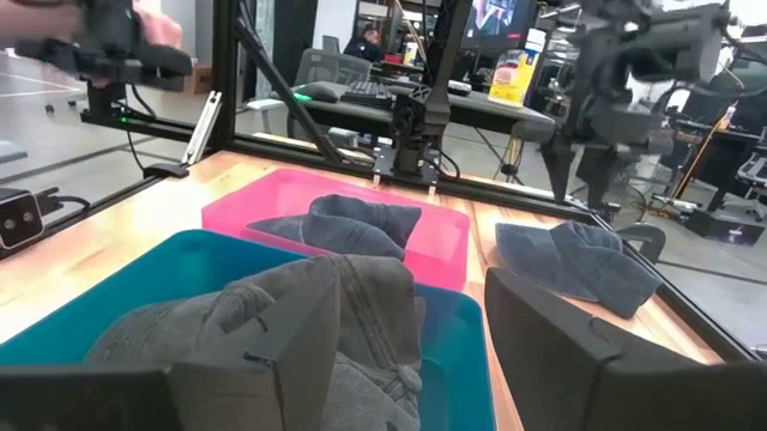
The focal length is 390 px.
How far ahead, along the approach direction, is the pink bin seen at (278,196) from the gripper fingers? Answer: about 36.4cm
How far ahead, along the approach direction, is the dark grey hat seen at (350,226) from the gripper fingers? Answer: about 25.8cm
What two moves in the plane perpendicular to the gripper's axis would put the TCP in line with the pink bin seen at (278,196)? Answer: left: 13.8cm and down: 8.9cm
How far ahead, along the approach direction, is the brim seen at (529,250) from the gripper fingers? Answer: about 35.9cm
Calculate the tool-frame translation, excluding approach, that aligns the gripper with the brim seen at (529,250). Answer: right: 18.1cm and down: 16.1cm
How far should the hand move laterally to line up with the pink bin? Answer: left: 13.8cm
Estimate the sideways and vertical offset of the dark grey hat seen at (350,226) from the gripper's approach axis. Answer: left: 4.1cm and down: 8.7cm
